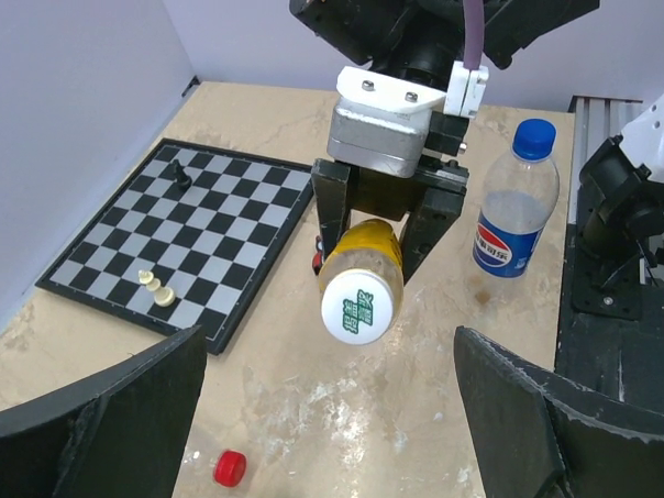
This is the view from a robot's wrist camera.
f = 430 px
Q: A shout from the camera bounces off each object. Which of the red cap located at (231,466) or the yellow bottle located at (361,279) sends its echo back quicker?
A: the yellow bottle
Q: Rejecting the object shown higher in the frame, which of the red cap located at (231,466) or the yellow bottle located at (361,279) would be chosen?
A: the red cap
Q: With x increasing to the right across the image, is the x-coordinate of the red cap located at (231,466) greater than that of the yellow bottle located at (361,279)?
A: no
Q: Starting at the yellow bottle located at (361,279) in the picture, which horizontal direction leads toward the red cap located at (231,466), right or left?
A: left
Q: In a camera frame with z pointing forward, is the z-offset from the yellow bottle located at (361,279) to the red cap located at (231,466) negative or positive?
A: positive
